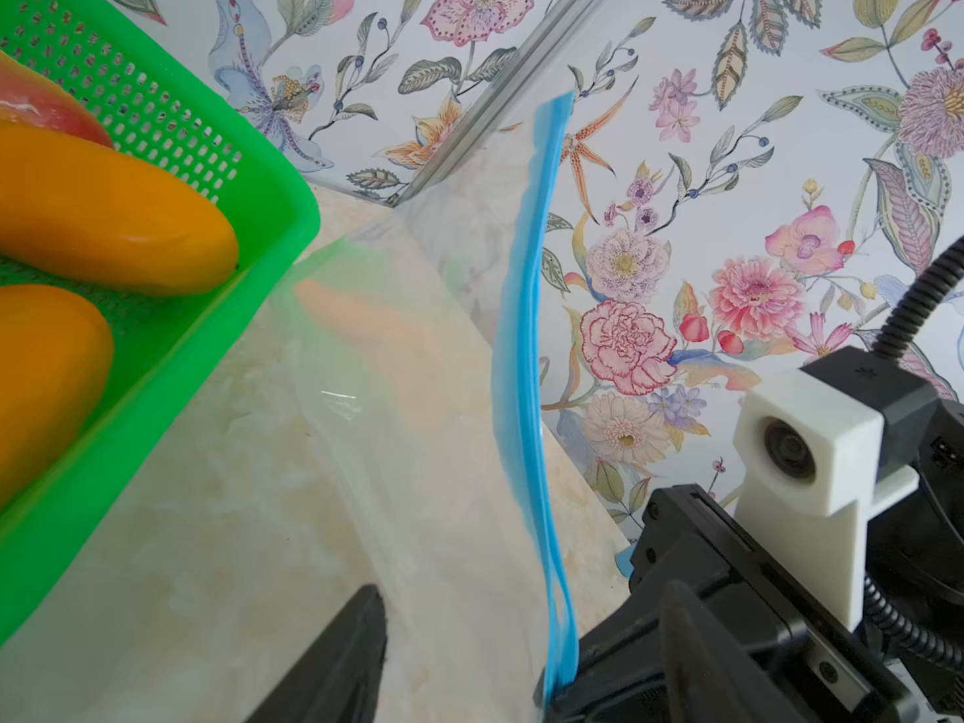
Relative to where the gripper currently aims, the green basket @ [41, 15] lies 29 centimeters to the left and 14 centimeters up.
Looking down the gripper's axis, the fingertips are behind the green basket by 26 centimeters.
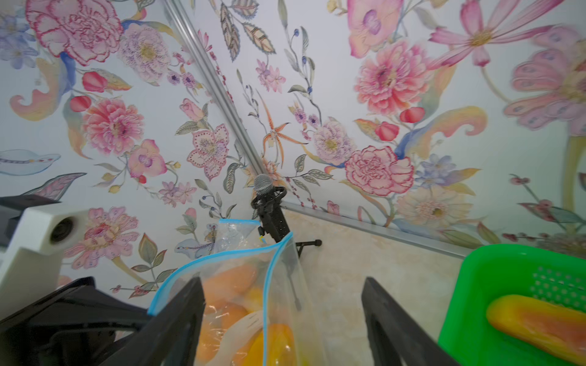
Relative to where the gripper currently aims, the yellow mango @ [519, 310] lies 30 centimeters to the right and 17 centimeters down.
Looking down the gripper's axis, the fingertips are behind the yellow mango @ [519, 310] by 10 centimeters.
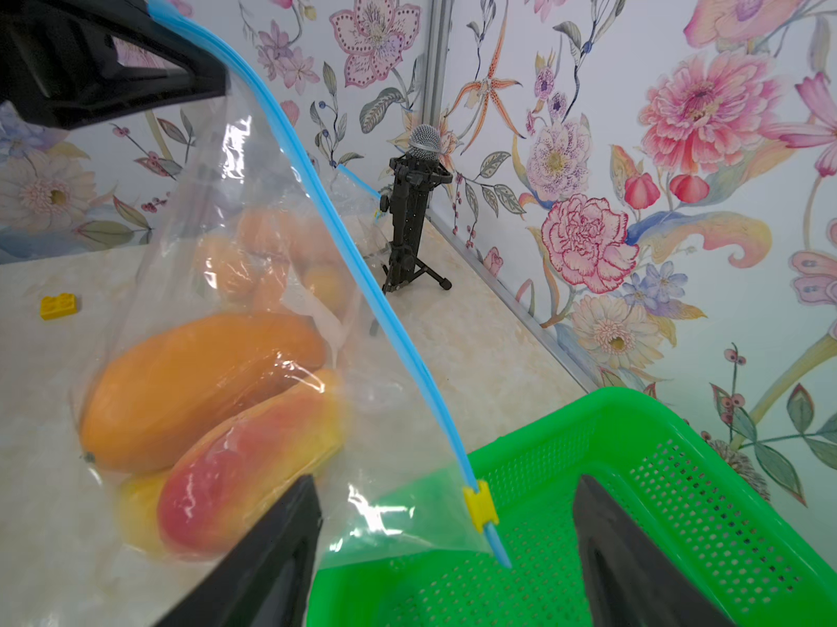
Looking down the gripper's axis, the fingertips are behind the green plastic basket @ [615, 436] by 22 centimeters.
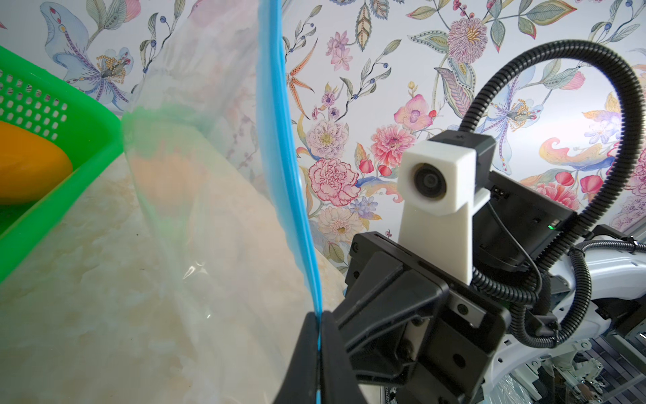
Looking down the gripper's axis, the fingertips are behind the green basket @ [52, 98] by 22 centimeters.
